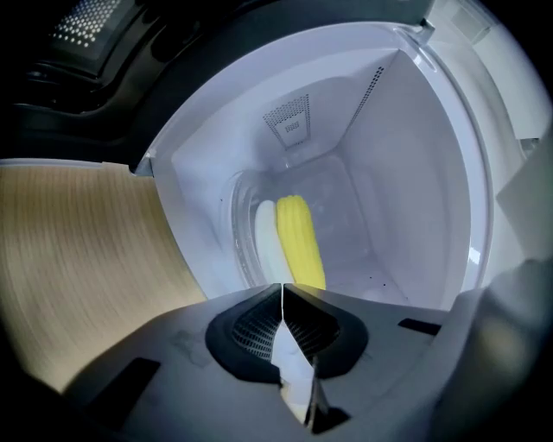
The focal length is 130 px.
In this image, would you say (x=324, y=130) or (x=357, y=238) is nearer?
(x=324, y=130)

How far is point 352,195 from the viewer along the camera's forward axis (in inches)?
10.45

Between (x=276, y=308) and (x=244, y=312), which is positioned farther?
(x=276, y=308)

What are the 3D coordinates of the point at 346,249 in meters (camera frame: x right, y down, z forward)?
(0.166, 0.073, 0.290)

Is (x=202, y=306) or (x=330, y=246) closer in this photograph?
(x=202, y=306)

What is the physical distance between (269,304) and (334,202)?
0.249 metres

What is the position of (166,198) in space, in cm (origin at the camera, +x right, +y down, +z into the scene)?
(-8.7, -1.6, 8.3)

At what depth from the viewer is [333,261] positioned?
0.297 metres

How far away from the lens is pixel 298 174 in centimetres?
26.4

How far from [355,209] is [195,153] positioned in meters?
0.304

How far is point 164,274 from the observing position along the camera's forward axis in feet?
0.282

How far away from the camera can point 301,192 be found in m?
0.273

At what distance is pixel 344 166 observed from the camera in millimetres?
253

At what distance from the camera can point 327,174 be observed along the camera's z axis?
0.261 meters

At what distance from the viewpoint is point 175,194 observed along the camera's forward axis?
3.25 inches

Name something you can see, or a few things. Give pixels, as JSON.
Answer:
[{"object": "yellow corn", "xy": [300, 243]}, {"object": "white plate", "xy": [265, 237]}]

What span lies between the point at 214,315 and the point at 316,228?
26.0 centimetres

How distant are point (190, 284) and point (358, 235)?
32.7 centimetres
